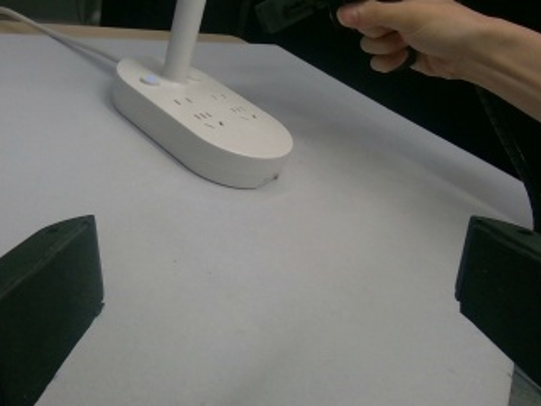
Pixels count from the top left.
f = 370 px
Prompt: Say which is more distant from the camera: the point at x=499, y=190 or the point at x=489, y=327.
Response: The point at x=499, y=190.

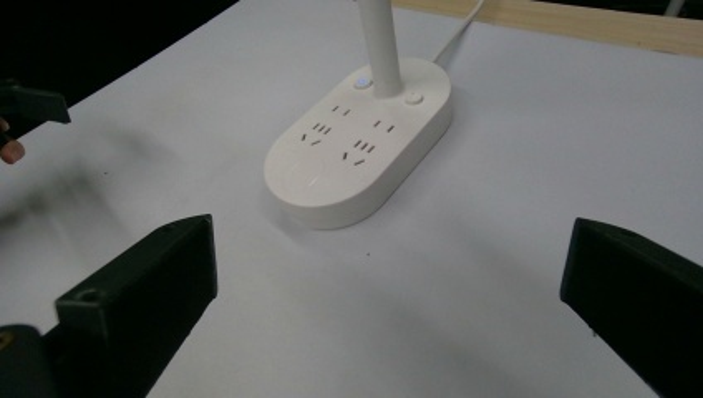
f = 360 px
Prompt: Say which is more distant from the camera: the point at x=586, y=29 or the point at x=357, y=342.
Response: The point at x=586, y=29.

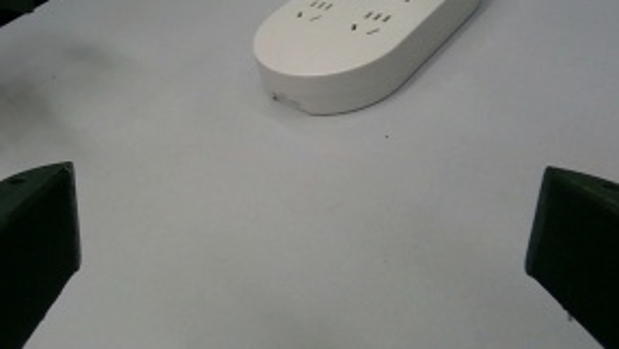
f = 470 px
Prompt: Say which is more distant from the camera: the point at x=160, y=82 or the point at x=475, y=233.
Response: The point at x=160, y=82.

